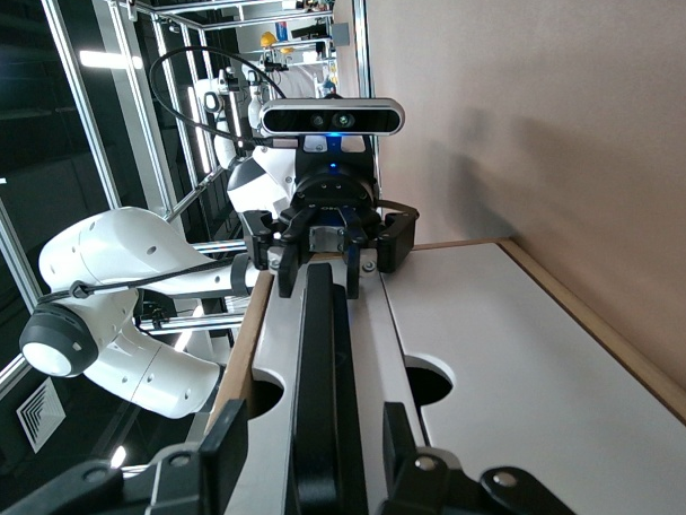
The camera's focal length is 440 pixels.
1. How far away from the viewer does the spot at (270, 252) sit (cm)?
29.6 centimeters from the camera.
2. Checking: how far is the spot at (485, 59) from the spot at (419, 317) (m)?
I'd say 0.250 meters.
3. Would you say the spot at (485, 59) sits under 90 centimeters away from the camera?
yes
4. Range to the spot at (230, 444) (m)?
I'd estimate 0.137 meters.
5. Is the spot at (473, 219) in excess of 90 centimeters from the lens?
no
